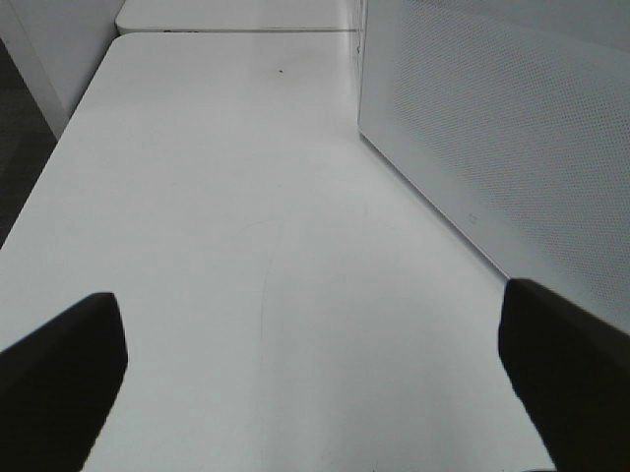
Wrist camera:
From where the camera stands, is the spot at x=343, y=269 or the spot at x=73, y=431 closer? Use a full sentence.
Out of the spot at x=343, y=269 and the spot at x=73, y=431, closest to the camera is the spot at x=73, y=431.
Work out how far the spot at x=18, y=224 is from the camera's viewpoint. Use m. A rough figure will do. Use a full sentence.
The range from the camera to the spot at x=18, y=224 is 0.47 m.
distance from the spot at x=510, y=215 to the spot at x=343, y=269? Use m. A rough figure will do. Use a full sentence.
The distance of the spot at x=510, y=215 from the spot at x=343, y=269 is about 0.14 m.
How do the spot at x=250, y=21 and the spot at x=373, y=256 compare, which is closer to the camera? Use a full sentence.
Of the spot at x=250, y=21 and the spot at x=373, y=256, nearest the camera position is the spot at x=373, y=256.
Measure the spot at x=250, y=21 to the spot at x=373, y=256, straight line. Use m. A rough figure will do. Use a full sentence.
Taking depth into account, the spot at x=250, y=21 and the spot at x=373, y=256 are 0.46 m apart.
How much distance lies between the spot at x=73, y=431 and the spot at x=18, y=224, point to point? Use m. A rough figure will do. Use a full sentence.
The Euclidean distance from the spot at x=73, y=431 to the spot at x=18, y=224 measures 0.44 m.
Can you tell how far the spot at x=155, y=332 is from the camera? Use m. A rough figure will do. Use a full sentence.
By my estimate, the spot at x=155, y=332 is 0.39 m from the camera.
